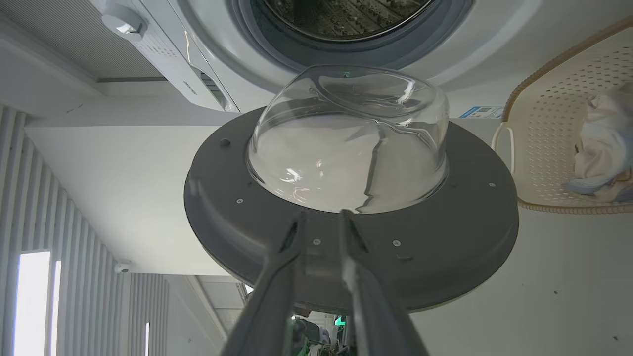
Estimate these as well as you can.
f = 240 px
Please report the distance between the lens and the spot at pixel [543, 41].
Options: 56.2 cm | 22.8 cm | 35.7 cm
35.7 cm
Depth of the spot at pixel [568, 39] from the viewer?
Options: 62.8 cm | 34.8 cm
34.8 cm
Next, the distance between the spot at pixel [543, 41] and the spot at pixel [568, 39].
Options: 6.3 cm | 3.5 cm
3.5 cm
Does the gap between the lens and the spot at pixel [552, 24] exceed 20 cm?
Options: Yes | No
Yes
